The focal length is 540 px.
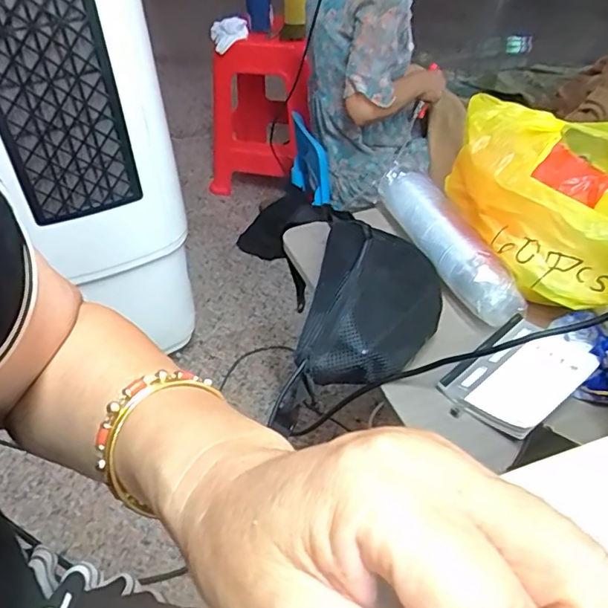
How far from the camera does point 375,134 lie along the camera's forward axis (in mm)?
1226

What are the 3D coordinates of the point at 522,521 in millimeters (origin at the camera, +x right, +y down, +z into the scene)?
(49, 48, 121)

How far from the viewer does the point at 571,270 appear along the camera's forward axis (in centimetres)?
57.1

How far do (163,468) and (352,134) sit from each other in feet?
3.625

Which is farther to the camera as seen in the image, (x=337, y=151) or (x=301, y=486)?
(x=337, y=151)

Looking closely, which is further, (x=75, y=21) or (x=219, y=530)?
(x=75, y=21)

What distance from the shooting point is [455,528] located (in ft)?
0.386

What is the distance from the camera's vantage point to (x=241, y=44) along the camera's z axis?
1.599 meters

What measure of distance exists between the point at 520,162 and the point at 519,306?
156mm

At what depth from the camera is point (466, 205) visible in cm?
63.2

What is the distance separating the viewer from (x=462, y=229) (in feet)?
2.126

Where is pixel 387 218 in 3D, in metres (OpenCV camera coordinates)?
(0.122, -0.124, 0.789)

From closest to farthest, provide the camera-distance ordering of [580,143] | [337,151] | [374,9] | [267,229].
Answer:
[580,143] < [374,9] < [337,151] < [267,229]

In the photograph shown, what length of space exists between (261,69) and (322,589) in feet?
5.438

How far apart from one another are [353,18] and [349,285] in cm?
70.4

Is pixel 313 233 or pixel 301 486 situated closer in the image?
pixel 301 486

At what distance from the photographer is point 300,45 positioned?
1454 millimetres

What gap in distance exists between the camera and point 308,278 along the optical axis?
0.708 metres

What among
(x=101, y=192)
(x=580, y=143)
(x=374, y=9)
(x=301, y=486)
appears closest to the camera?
(x=301, y=486)

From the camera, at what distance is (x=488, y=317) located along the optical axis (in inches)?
23.65

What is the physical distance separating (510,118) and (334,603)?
0.613 metres

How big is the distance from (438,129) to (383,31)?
1.193ft

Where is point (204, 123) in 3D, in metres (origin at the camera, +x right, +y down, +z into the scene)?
(-0.404, -0.729, 2.192)
